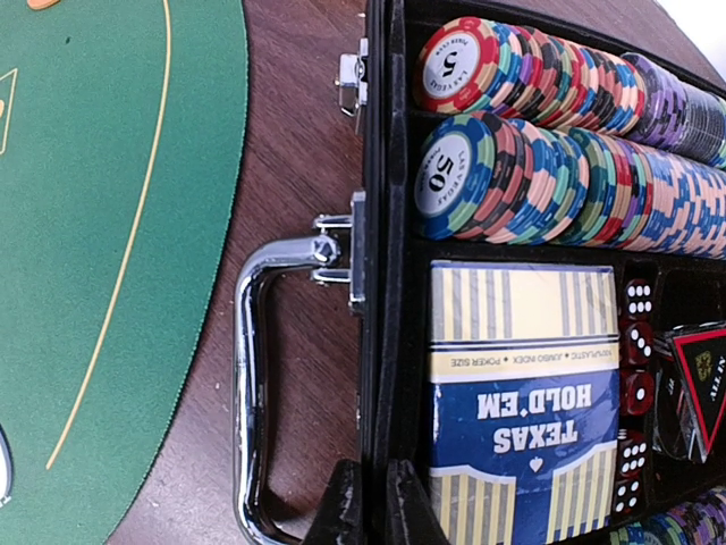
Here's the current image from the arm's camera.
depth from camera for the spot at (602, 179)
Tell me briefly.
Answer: It's 0.097 m away.
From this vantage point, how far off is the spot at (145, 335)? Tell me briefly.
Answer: The depth is 0.117 m.
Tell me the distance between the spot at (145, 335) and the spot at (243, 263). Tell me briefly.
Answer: Roughly 0.044 m in a straight line.
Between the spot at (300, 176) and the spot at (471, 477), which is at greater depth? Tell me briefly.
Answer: It's the spot at (300, 176).
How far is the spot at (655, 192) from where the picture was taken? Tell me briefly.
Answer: Close to 0.099 m.
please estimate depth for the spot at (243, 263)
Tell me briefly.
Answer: 0.127 m, roughly.
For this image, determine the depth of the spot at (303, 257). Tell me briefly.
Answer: That's 0.110 m.
